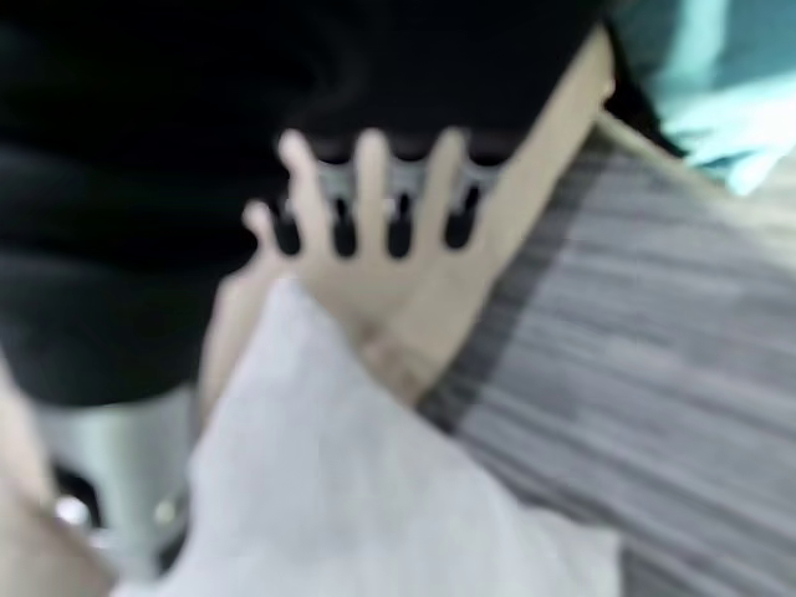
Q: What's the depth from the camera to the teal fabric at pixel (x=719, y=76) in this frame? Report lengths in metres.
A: 0.471 m
